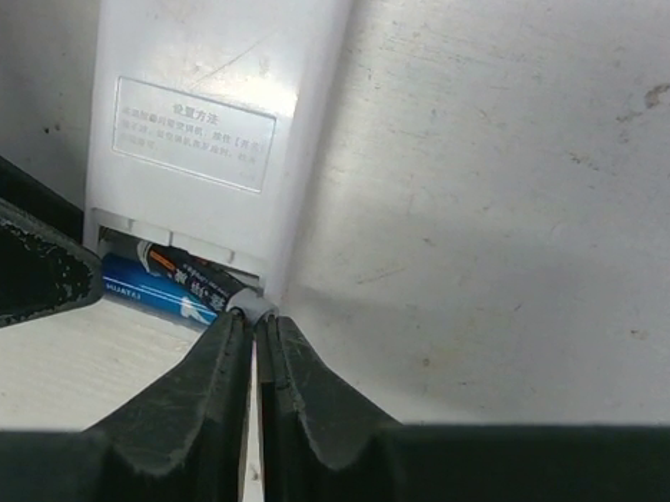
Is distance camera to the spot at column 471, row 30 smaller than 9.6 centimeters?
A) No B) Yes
A)
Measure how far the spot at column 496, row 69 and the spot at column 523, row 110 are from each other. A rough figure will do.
1 centimeter
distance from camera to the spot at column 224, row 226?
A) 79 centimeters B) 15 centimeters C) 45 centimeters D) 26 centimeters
B)
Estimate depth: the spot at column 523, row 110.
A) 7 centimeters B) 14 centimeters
B)
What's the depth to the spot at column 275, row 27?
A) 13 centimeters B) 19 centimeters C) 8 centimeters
A)
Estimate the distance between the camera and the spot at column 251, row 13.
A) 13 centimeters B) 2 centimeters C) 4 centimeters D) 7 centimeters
A)
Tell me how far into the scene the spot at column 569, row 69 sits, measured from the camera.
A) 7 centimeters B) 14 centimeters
B)
